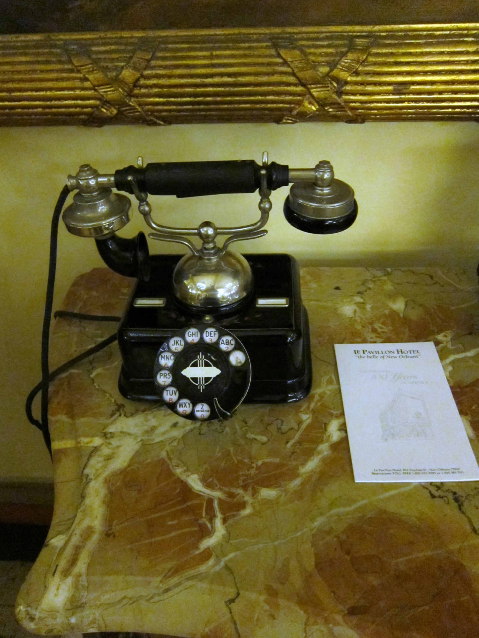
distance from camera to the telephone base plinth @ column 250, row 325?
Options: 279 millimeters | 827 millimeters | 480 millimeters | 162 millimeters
480 millimeters

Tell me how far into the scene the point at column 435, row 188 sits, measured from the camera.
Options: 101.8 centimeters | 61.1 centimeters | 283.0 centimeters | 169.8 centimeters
61.1 centimeters

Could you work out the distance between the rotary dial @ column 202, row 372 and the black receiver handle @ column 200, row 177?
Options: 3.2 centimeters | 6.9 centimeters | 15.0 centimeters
15.0 centimeters

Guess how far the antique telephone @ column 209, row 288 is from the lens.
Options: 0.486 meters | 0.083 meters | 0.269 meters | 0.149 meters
0.486 meters

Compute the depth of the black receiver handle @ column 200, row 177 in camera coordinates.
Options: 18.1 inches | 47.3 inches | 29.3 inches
18.1 inches

